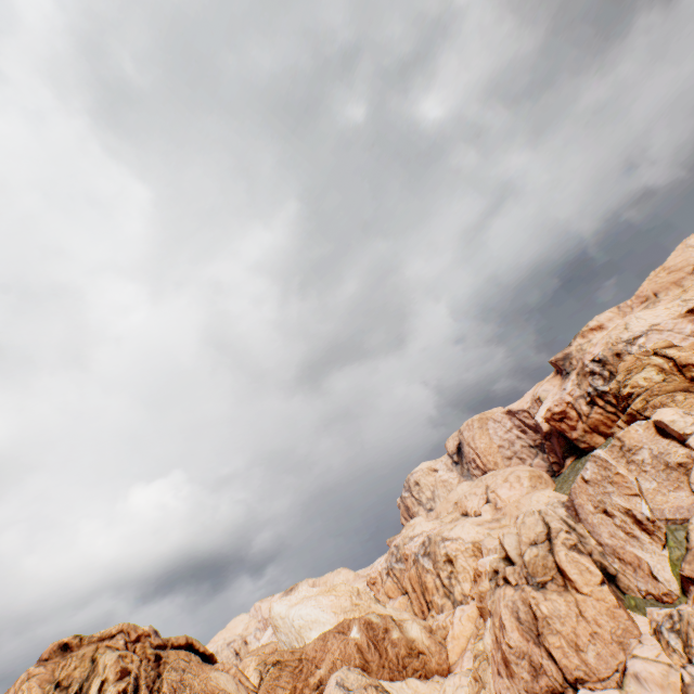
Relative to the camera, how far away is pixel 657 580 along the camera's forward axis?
20562mm

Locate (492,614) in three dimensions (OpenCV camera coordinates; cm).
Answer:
(1163, 2132, 2767)

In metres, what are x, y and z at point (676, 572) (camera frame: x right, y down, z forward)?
(19.44, 13.29, 20.50)

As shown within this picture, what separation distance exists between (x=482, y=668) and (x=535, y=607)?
10.4 m

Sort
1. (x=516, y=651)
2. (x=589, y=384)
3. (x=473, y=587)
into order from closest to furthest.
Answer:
(x=516, y=651) < (x=473, y=587) < (x=589, y=384)

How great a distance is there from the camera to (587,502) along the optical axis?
25.6m

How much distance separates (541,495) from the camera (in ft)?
221

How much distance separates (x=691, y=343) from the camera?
26750mm

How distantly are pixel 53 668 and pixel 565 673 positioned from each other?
4248cm

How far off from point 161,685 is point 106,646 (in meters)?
7.49

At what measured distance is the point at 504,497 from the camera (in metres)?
78.9

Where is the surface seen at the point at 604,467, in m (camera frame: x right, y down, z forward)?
(18.61, 8.74, 25.08)

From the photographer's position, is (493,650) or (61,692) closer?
(493,650)

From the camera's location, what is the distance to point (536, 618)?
23844 millimetres

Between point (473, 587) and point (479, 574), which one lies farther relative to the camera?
point (473, 587)

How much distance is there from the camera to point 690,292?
66.8 metres

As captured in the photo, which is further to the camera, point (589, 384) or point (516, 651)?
point (589, 384)

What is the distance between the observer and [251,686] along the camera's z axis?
138 ft

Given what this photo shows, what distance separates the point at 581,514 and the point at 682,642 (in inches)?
336

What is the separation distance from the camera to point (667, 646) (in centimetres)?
1784

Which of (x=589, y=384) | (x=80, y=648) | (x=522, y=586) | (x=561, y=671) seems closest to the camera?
(x=561, y=671)

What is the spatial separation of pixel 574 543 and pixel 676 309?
65.5m

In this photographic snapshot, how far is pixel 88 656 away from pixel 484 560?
49.6 m
